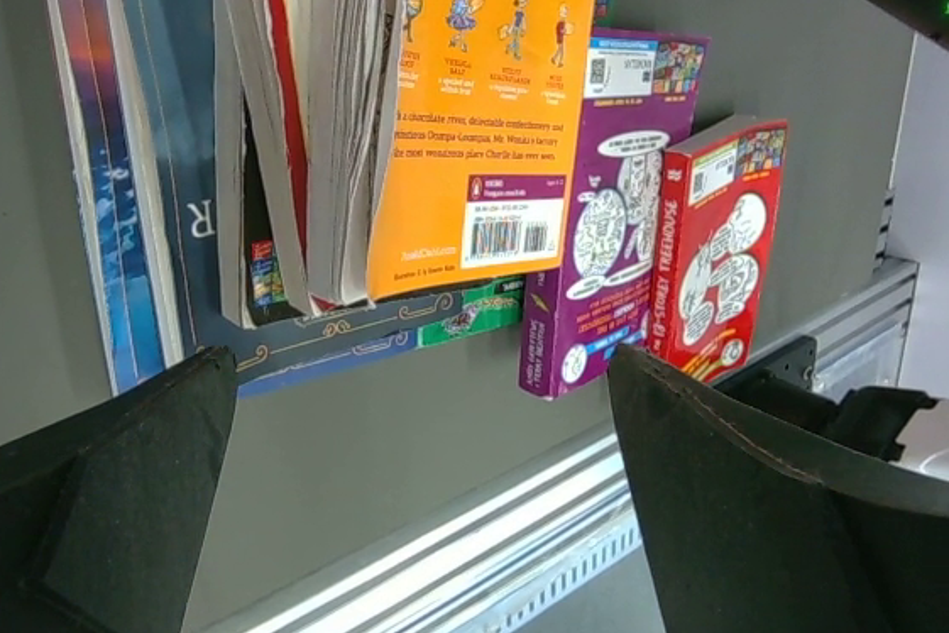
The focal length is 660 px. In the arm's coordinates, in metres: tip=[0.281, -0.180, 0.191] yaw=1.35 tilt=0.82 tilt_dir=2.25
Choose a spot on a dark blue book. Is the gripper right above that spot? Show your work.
Dark blue book: at (144, 124)
Where the gripper would land: (256, 266)
Error right in the picture ~ -0.030 m
Error up in the picture ~ 0.051 m
Picture right, in the arm's axes = (cos(yaw), sin(yaw)) = (cos(1.35), sin(1.35)) = (0.219, 0.976)
Picture up, in the arm's axes = (-sin(yaw), cos(yaw)) = (-0.976, 0.219)
Move = error right * picture right + error up * picture up = -0.030 * (0.219, 0.976) + 0.051 * (-0.976, 0.219) = (-0.056, -0.018) m
Goal = tip + move = (0.281, -0.180) + (-0.056, -0.018) = (0.225, -0.198) m
Distance to move = sqrt((-0.056)**2 + (-0.018)**2) = 0.059 m
Lined up (within 0.02 m)? 0.059 >= 0.02, so no
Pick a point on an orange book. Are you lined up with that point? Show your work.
Orange book: at (482, 92)
Where the gripper would land: (256, 266)
Error right in the picture ~ 0.082 m
Error up in the picture ~ 0.060 m
Picture right, in the arm's axes = (cos(yaw), sin(yaw)) = (cos(1.35), sin(1.35)) = (0.219, 0.976)
Picture up, in the arm's axes = (-sin(yaw), cos(yaw)) = (-0.976, 0.219)
Move = error right * picture right + error up * picture up = 0.082 * (0.219, 0.976) + 0.060 * (-0.976, 0.219) = (-0.041, 0.093) m
Goal = tip + move = (0.281, -0.180) + (-0.041, 0.093) = (0.240, -0.087) m
Distance to move = sqrt((-0.041)**2 + 0.093**2) = 0.102 m
Lined up (within 0.02 m)? 0.102 >= 0.02, so no
